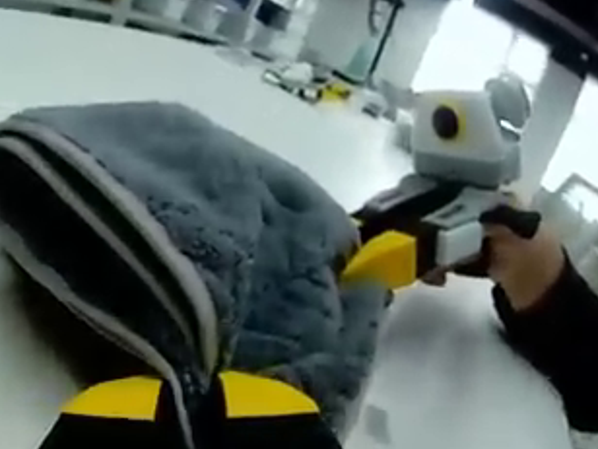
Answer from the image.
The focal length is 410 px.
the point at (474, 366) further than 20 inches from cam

No

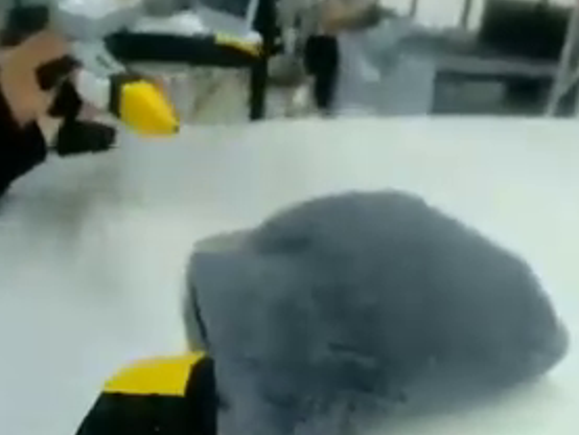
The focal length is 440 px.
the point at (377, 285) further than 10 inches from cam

No

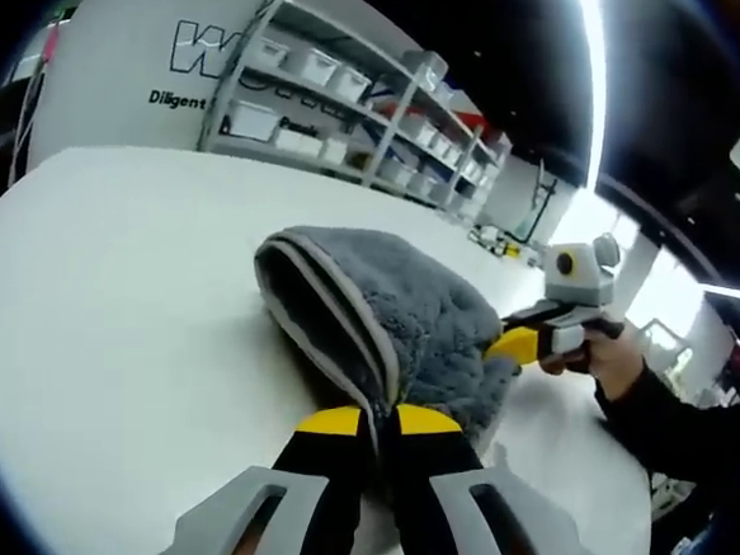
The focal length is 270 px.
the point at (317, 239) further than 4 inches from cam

Yes

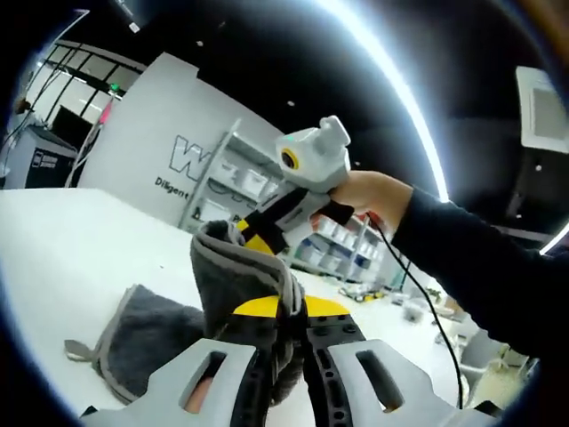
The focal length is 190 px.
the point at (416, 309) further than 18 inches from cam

Yes

